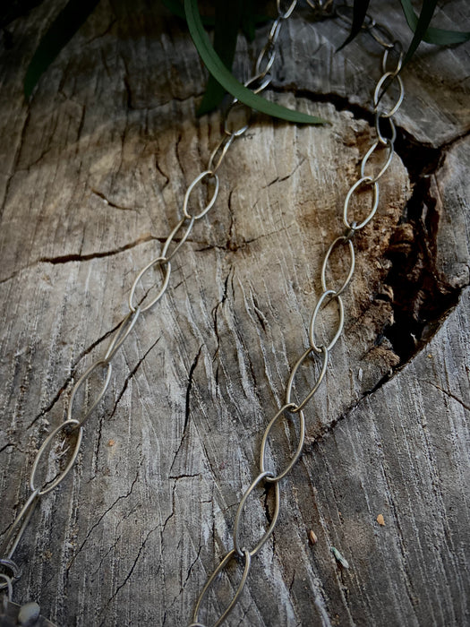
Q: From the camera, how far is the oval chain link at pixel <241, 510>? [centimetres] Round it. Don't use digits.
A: Thirteen centimetres
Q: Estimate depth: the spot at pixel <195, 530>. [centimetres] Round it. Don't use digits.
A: Thirteen centimetres
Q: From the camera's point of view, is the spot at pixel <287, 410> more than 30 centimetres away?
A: No
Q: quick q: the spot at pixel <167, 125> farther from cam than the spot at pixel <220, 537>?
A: Yes
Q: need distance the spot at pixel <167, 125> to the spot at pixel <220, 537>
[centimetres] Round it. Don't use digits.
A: Nine centimetres
